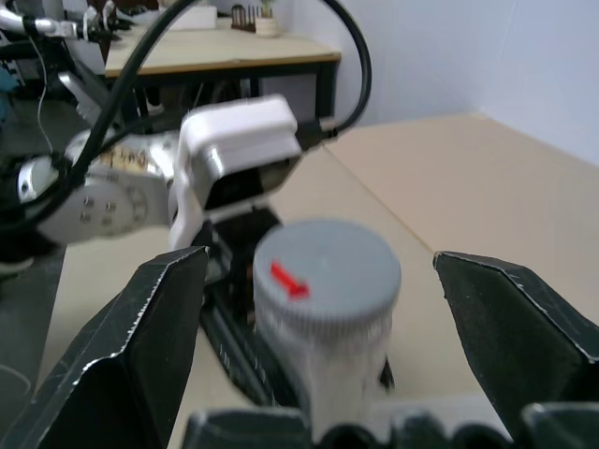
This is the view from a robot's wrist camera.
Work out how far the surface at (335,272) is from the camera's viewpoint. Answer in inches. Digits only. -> 4.6
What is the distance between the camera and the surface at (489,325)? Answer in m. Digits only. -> 0.079
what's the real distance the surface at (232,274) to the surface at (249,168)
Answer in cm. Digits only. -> 5.3
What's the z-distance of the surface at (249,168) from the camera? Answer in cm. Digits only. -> 14.6
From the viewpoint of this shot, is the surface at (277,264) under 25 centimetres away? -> yes
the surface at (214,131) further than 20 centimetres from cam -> no
